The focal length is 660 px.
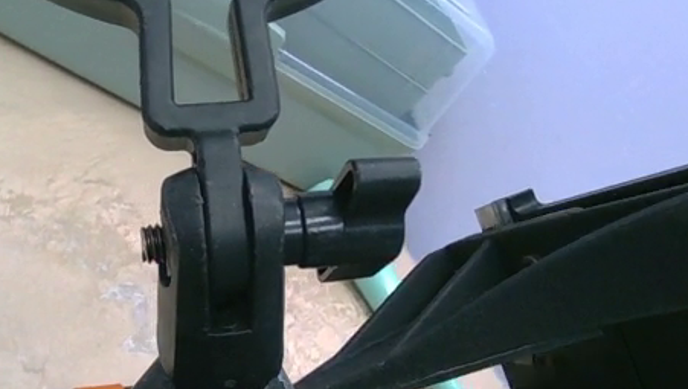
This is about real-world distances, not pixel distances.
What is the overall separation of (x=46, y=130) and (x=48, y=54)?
7.7 centimetres

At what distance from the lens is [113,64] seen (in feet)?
1.670

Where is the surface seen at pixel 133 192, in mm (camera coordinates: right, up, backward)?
(-159, 1, -482)

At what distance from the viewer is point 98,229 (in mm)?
436

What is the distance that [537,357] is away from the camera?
0.190 meters

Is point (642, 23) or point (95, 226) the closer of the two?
point (95, 226)

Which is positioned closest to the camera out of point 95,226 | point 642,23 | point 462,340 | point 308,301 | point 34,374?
point 462,340

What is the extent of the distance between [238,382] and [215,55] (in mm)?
425

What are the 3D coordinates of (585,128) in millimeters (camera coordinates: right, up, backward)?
(222, 59, -654)

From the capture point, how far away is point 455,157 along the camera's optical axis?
0.725 m

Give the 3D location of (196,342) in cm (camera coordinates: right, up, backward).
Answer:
(-2.2, -2.2, -9.5)

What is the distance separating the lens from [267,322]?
0.315 ft

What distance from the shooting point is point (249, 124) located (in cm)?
9.1

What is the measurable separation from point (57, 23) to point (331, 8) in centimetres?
20.8

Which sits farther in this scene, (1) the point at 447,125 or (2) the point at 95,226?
(1) the point at 447,125

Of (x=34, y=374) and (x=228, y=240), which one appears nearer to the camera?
(x=228, y=240)

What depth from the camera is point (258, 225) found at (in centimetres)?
8.8

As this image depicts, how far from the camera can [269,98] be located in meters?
0.093

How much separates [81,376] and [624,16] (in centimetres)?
54.6

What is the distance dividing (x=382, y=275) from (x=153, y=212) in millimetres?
212

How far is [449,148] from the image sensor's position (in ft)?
2.390

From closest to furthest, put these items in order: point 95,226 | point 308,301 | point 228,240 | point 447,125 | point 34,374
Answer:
1. point 228,240
2. point 34,374
3. point 95,226
4. point 308,301
5. point 447,125

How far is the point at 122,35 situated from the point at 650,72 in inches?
17.83
